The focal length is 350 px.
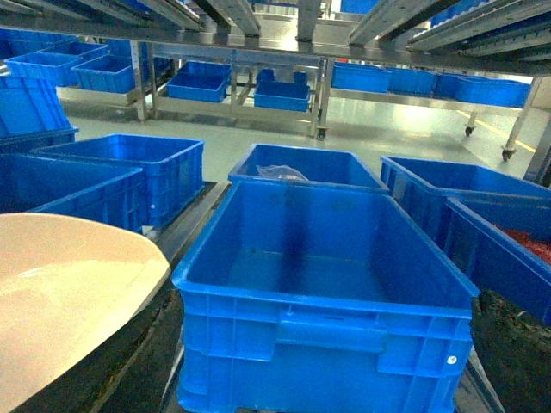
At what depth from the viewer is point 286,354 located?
35.2 centimetres

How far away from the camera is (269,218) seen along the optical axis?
750 millimetres

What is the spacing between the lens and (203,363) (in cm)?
36.4

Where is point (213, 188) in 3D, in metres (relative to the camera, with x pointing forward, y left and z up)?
(1.146, 0.231, 0.081)

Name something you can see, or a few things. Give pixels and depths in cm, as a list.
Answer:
- blue crate (327,259): 76.9 cm

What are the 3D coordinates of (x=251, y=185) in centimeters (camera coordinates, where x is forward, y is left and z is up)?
(72.6, 6.5, 5.8)

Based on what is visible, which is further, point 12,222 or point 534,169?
point 534,169

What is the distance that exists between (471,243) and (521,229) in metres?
0.22

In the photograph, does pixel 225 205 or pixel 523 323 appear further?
pixel 225 205

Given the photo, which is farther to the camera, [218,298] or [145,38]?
[145,38]

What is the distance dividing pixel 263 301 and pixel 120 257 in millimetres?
137

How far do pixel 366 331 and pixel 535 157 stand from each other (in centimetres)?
99.7

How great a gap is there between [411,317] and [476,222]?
379mm

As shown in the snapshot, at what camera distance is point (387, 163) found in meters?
1.09

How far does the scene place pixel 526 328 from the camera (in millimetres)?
79

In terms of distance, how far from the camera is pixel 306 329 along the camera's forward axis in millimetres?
324

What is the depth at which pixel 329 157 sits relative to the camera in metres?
1.13

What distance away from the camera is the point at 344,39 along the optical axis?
0.96 m
